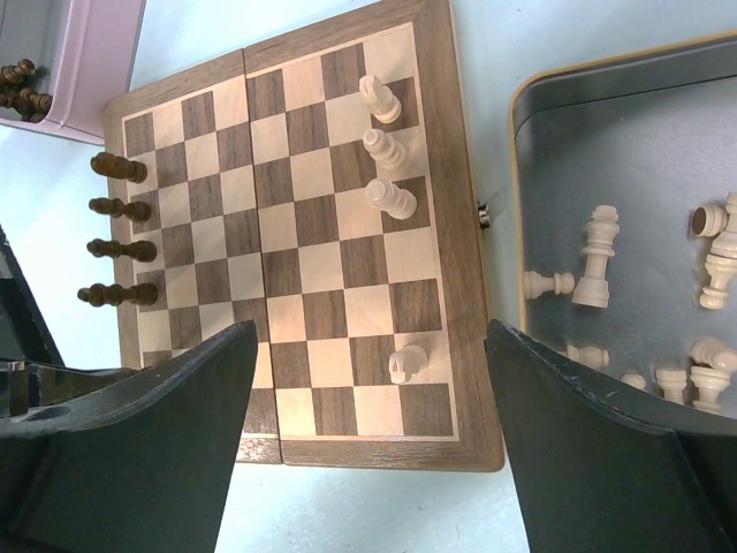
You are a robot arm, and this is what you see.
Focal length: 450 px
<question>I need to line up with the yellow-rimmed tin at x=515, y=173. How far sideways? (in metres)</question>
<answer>For the yellow-rimmed tin at x=515, y=173: 0.069 metres right.</answer>
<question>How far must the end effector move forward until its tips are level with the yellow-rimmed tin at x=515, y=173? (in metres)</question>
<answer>Looks like 0.093 metres.</answer>
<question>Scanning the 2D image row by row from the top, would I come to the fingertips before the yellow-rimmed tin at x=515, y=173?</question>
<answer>No.</answer>
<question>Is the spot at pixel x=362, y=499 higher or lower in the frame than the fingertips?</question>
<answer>In the frame, the spot at pixel x=362, y=499 appears lower than the fingertips.</answer>
